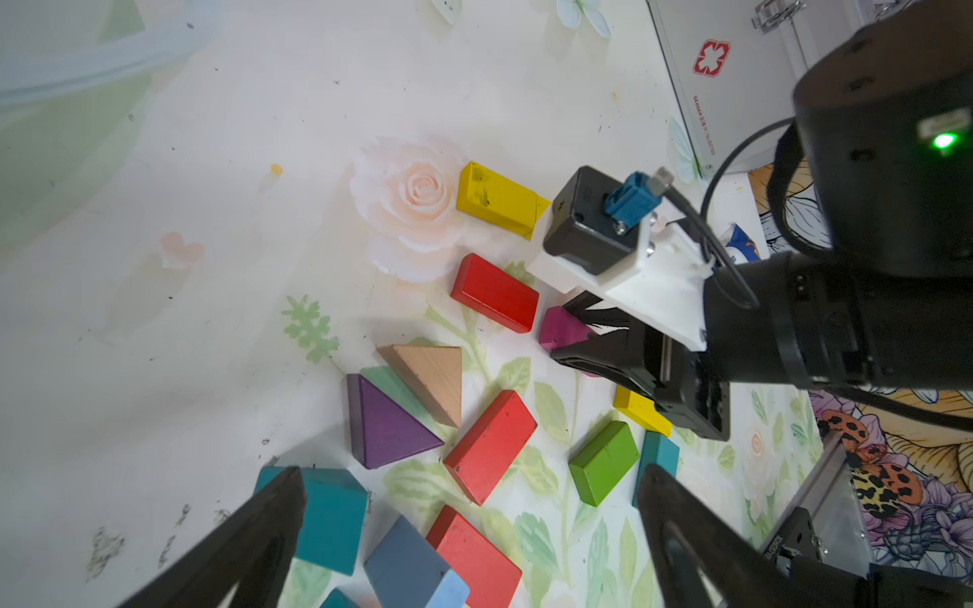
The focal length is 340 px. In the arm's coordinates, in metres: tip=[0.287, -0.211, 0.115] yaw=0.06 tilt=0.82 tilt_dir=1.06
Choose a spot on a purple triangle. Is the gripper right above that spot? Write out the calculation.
Purple triangle: at (390, 435)
Where the gripper would land: (391, 436)
Offset right in the image ≈ 0.000 m
Offset up in the image ≈ 0.000 m
Image right, in the arm's axes = (cos(yaw), sin(yaw)) = (cos(0.06), sin(0.06)) = (0.998, 0.060)
Image up, in the arm's axes = (-sin(yaw), cos(yaw)) = (-0.060, 0.998)
Move = offset right × image right + offset up × image up = 0.000 × (0.998, 0.060) + 0.000 × (-0.060, 0.998) = (0.000, 0.000) m
Goal = tip + move = (0.287, -0.211) + (0.000, 0.000) = (0.287, -0.211) m
Length of the move = √(0.000² + 0.000²) = 0.000 m
Lined up (within 0.02 m)? 0.000 < 0.02, so yes
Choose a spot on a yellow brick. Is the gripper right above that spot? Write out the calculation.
Yellow brick: at (494, 199)
Where the gripper would land: (391, 436)
Offset right in the image ≈ 0.075 m
Offset up in the image ≈ 0.141 m
Image right, in the arm's axes = (cos(yaw), sin(yaw)) = (cos(0.06), sin(0.06)) = (0.998, 0.060)
Image up, in the arm's axes = (-sin(yaw), cos(yaw)) = (-0.060, 0.998)
Move = offset right × image right + offset up × image up = 0.075 × (0.998, 0.060) + 0.141 × (-0.060, 0.998) = (0.066, 0.145) m
Goal = tip + move = (0.287, -0.211) + (0.066, 0.145) = (0.353, -0.066) m
Length of the move = √(0.066² + 0.145²) = 0.159 m
Lined up (within 0.02 m)? 0.159 ≥ 0.02, so no
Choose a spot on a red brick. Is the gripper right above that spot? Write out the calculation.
Red brick: at (488, 448)
Where the gripper would land: (391, 436)
Offset right in the image ≈ 0.065 m
Offset up in the image ≈ -0.015 m
Image right, in the arm's axes = (cos(yaw), sin(yaw)) = (cos(0.06), sin(0.06)) = (0.998, 0.060)
Image up, in the arm's axes = (-sin(yaw), cos(yaw)) = (-0.060, 0.998)
Move = offset right × image right + offset up × image up = 0.065 × (0.998, 0.060) + (-0.015) × (-0.060, 0.998) = (0.066, -0.011) m
Goal = tip + move = (0.287, -0.211) + (0.066, -0.011) = (0.353, -0.222) m
Length of the move = √(0.066² + (-0.011)²) = 0.067 m
Lined up (within 0.02 m)? 0.067 ≥ 0.02, so no
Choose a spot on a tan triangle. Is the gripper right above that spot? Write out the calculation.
Tan triangle: at (427, 368)
Where the gripper would land: (391, 436)
Offset right in the image ≈ 0.019 m
Offset up in the image ≈ 0.030 m
Image right, in the arm's axes = (cos(yaw), sin(yaw)) = (cos(0.06), sin(0.06)) = (0.998, 0.060)
Image up, in the arm's axes = (-sin(yaw), cos(yaw)) = (-0.060, 0.998)
Move = offset right × image right + offset up × image up = 0.019 × (0.998, 0.060) + 0.030 × (-0.060, 0.998) = (0.017, 0.031) m
Goal = tip + move = (0.287, -0.211) + (0.017, 0.031) = (0.304, -0.180) m
Length of the move = √(0.017² + 0.031²) = 0.035 m
Lined up (within 0.02 m)? 0.035 ≥ 0.02, so no
